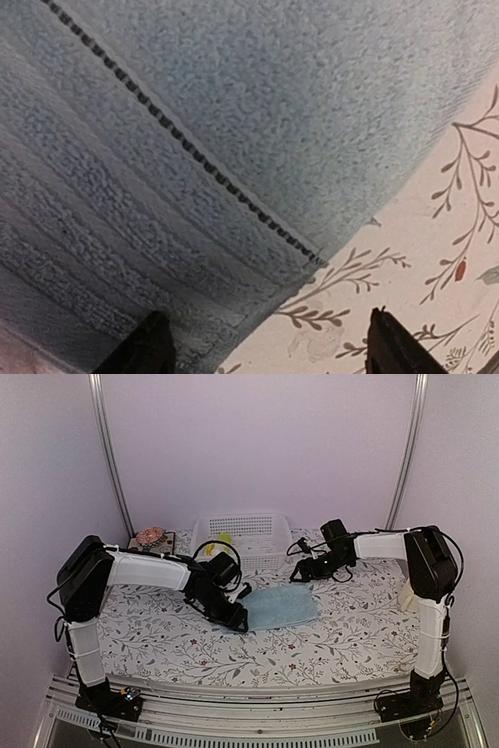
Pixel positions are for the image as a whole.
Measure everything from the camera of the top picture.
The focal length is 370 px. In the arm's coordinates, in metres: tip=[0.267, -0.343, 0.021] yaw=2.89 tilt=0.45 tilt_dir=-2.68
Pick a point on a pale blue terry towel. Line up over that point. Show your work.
Pale blue terry towel: at (251, 54)
Going straight down, the gripper lands at: (254, 304)
Gap right in the image ≈ -0.003 m
Gap up in the image ≈ 0.075 m
Image right, in the arm's axes = (cos(yaw), sin(yaw)) = (cos(2.89), sin(2.89)) = (-0.969, 0.249)
Image up, in the arm's axes = (-sin(yaw), cos(yaw)) = (-0.249, -0.969)
Move = gap right × image right + gap up × image up = -0.003 × (-0.969, 0.249) + 0.075 × (-0.249, -0.969) = (-0.016, -0.073) m
Goal = tip + move = (0.267, -0.343) + (-0.016, -0.073) = (0.251, -0.416) m
Length of the move = √((-0.016)² + (-0.073)²) = 0.075 m
Lined up to begin with (within 0.02 m)? 0.075 ≥ 0.02, so no
